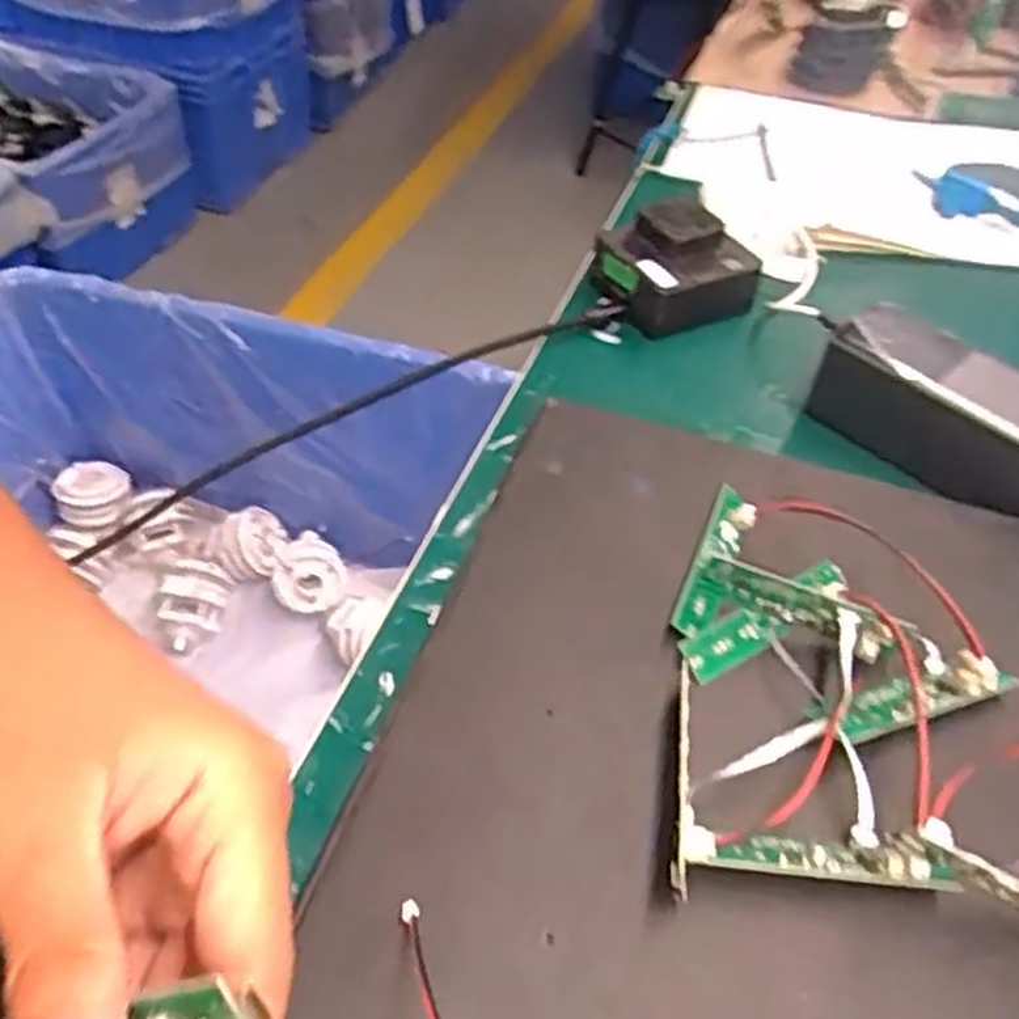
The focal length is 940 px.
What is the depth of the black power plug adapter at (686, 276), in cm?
54.3
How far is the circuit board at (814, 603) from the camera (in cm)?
36.2
